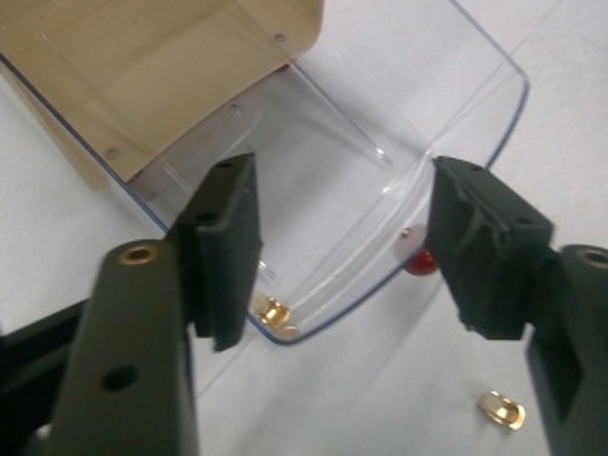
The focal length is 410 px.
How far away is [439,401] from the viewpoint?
0.487 feet

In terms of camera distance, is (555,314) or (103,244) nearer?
(555,314)

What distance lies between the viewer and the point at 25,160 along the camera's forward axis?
0.184 metres

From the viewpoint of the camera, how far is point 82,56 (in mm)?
184

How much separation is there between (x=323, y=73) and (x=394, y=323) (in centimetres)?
13.0

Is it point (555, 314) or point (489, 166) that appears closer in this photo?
point (555, 314)

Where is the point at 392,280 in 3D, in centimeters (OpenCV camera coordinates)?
(3.6, 2.1, 16.5)

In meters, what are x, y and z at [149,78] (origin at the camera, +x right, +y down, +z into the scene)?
(-0.067, -0.065, 0.181)

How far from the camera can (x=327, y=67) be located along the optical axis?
8.35 inches

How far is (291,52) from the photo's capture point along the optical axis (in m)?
0.193

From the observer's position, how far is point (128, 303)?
6.8cm

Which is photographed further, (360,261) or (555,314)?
(360,261)

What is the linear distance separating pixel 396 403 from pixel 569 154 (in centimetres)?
14.7

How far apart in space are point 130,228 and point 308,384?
0.095 metres

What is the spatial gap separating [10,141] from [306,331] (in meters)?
0.156

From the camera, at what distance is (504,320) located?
0.276ft

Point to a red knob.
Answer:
[424,261]

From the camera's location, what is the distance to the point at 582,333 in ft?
0.204
